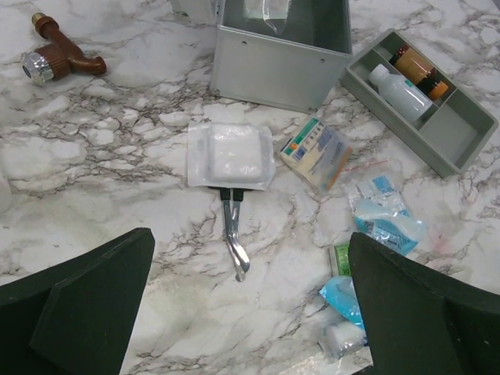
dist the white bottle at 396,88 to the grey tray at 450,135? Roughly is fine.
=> 5 in.
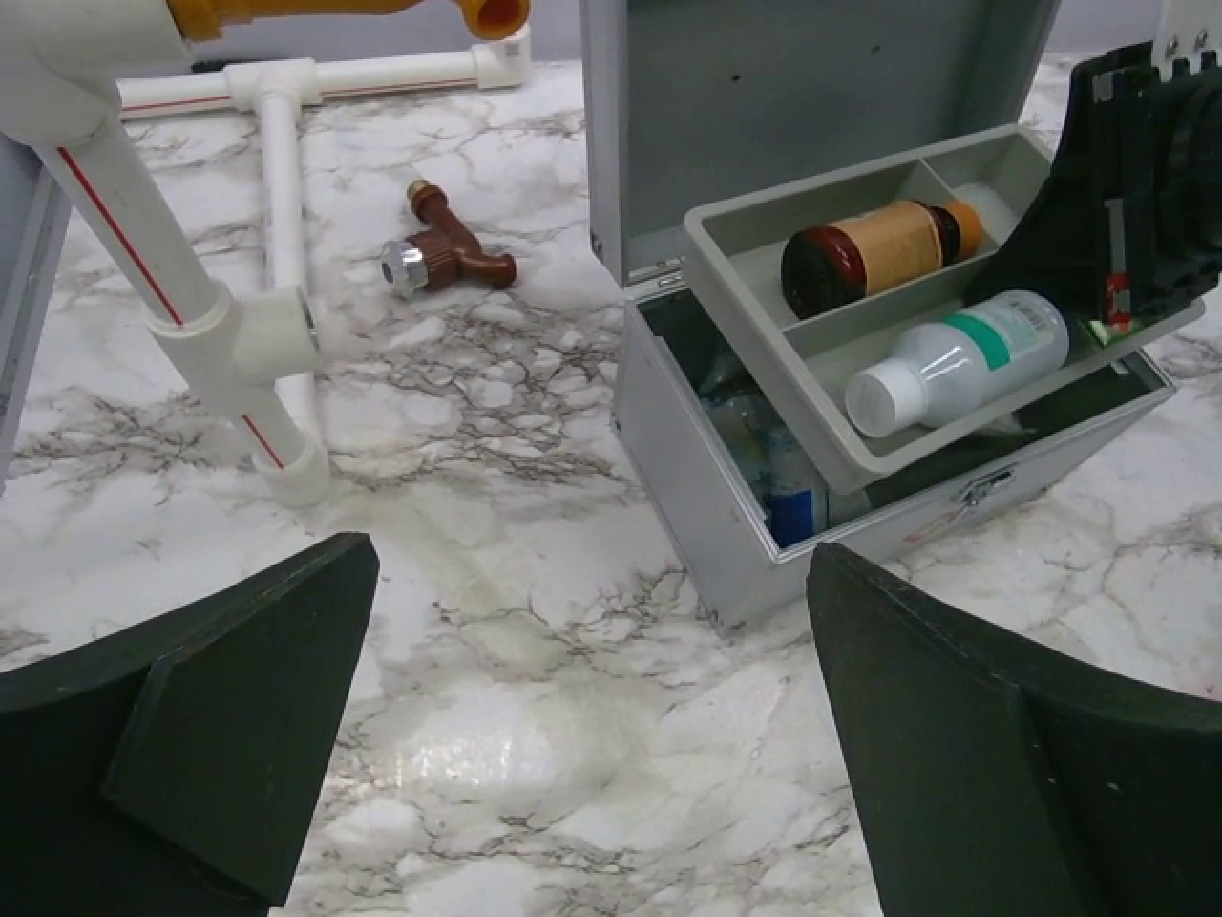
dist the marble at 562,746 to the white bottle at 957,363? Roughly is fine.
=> 11 in.
